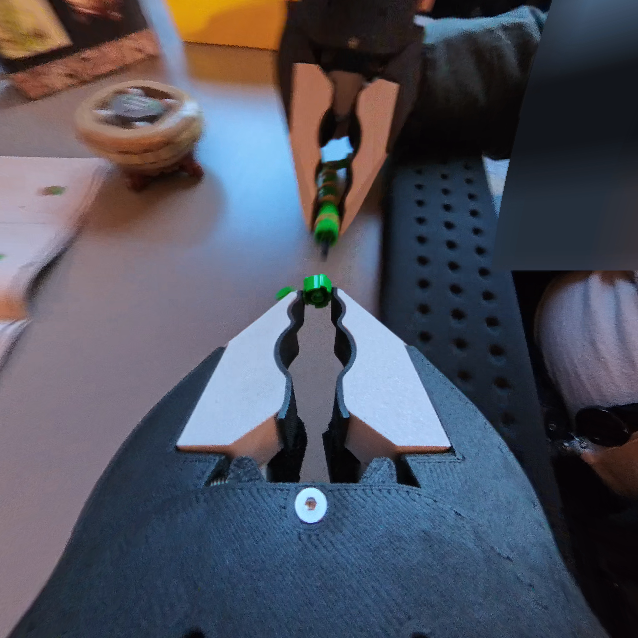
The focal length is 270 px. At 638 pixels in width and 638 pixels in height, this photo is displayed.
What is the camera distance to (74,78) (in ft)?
1.110

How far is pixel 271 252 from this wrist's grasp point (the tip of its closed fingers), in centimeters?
9.9

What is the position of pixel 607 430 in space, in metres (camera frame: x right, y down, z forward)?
(0.228, 0.088, 0.211)

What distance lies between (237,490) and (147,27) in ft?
1.885

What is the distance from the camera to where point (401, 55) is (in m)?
0.171

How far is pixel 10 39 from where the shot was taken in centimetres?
28.9

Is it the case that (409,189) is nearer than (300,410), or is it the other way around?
(300,410)

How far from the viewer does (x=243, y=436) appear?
6.6 centimetres

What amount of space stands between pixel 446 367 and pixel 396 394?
0.351ft

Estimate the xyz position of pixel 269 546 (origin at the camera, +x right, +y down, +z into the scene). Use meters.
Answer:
(-0.008, 0.038, 0.045)

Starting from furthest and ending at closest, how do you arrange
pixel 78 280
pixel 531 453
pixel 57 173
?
pixel 57 173, pixel 78 280, pixel 531 453

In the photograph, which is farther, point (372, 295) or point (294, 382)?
point (372, 295)

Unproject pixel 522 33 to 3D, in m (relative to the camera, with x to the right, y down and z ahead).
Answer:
(0.181, -0.255, 0.238)

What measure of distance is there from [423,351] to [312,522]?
13.9cm

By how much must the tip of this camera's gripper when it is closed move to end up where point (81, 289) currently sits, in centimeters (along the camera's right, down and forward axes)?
(-18.4, -0.9, 5.6)

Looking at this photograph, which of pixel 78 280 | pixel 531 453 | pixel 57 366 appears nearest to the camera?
pixel 531 453

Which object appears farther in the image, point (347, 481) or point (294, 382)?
point (294, 382)

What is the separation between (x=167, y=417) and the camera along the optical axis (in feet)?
0.233

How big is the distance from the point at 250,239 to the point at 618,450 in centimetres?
34.9

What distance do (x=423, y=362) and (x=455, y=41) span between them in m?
0.315

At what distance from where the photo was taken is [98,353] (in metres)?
0.185

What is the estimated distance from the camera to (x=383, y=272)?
0.219 m

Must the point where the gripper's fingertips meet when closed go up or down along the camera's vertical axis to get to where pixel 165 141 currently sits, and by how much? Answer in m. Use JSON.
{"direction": "up", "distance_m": 0.132}

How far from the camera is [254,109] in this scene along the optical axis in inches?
13.13

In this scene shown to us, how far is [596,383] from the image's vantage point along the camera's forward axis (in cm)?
22.8

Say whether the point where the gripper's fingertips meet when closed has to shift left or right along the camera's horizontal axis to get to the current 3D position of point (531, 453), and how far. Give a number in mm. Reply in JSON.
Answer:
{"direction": "right", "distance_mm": 117}

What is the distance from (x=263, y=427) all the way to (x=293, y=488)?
19 millimetres
